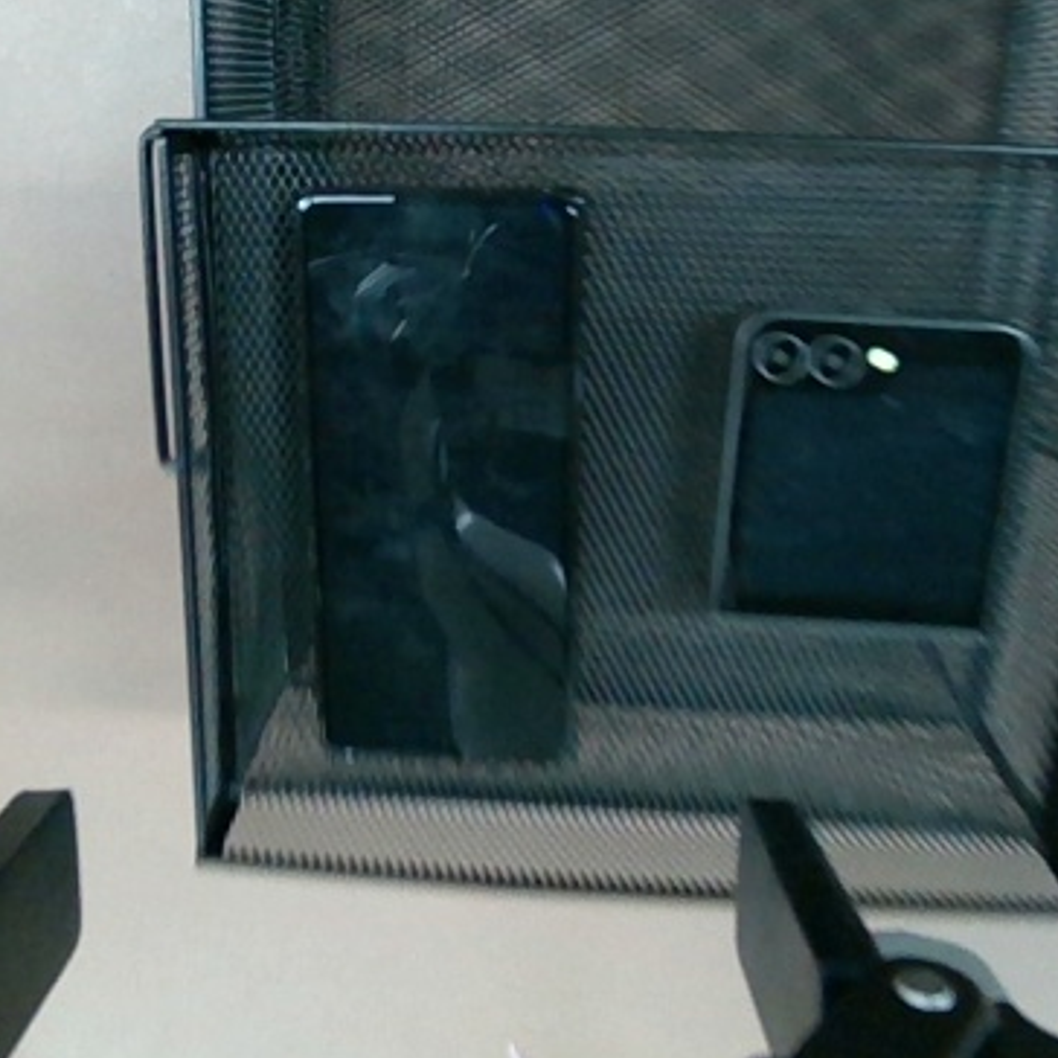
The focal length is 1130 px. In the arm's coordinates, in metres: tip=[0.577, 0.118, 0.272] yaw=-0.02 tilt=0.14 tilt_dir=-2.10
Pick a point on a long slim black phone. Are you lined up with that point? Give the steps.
Long slim black phone: pixel (440, 472)
Where the gripper would land: (480, 526)
Offset right in the image ≈ -0.010 m
Offset up in the image ≈ 0.015 m
Image right, in the arm's axes = (cos(yaw), sin(yaw)) = (cos(-0.02), sin(-0.02)) = (1.000, -0.020)
Image up, in the arm's axes = (-sin(yaw), cos(yaw)) = (0.020, 1.000)
Move = offset right × image right + offset up × image up = -0.010 × (1.000, -0.020) + 0.015 × (0.020, 1.000) = (-0.010, 0.015) m
Goal = tip + move = (0.577, 0.118) + (-0.010, 0.015) = (0.567, 0.133) m
Distance to move = √((-0.010)² + 0.015²) = 0.018 m
Lined up (within 0.02 m)? 0.018 < 0.02, so yes
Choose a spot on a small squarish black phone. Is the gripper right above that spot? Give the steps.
Small squarish black phone: pixel (864, 469)
Where the gripper would land: (480, 526)
Offset right in the image ≈ 0.096 m
Offset up in the image ≈ 0.017 m
Image right, in the arm's axes = (cos(yaw), sin(yaw)) = (cos(-0.02), sin(-0.02)) = (1.000, -0.020)
Image up, in the arm's axes = (-sin(yaw), cos(yaw)) = (0.020, 1.000)
Move = offset right × image right + offset up × image up = 0.096 × (1.000, -0.020) + 0.017 × (0.020, 1.000) = (0.096, 0.015) m
Goal = tip + move = (0.577, 0.118) + (0.096, 0.015) = (0.673, 0.133) m
Distance to move = √(0.096² + 0.015²) = 0.097 m
Lined up (within 0.02 m)? 0.097 ≥ 0.02, so no
